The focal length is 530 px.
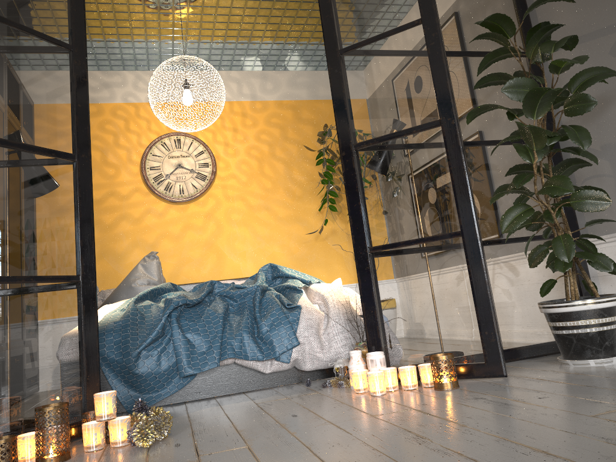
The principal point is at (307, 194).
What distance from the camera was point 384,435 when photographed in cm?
164

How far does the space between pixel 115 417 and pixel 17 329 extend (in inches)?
20.1

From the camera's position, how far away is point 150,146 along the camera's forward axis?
524cm

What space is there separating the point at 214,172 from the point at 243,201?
1.34ft

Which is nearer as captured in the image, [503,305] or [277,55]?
[503,305]

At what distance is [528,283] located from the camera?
2.96m

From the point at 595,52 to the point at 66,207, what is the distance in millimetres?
2837

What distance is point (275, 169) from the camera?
5.56 m

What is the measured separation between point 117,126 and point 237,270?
1.84 m

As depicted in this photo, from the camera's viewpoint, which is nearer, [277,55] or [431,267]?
[431,267]

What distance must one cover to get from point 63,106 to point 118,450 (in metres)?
1.50

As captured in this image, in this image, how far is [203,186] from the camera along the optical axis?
528 cm

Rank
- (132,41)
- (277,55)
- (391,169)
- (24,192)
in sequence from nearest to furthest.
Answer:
1. (24,192)
2. (391,169)
3. (132,41)
4. (277,55)

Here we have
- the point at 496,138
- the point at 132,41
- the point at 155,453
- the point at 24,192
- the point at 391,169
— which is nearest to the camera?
the point at 155,453

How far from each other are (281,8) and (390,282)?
2939 mm

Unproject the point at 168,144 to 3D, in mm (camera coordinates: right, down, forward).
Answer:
(-1384, -496, 5288)

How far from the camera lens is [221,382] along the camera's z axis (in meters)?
2.90

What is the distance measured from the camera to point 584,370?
7.50 ft

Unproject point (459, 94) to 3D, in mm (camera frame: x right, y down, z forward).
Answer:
(893, -589, 3141)

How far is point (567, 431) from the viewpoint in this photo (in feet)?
4.73

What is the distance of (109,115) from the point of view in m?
5.25

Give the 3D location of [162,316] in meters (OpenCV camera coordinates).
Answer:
(-0.76, 0.64, 2.80)
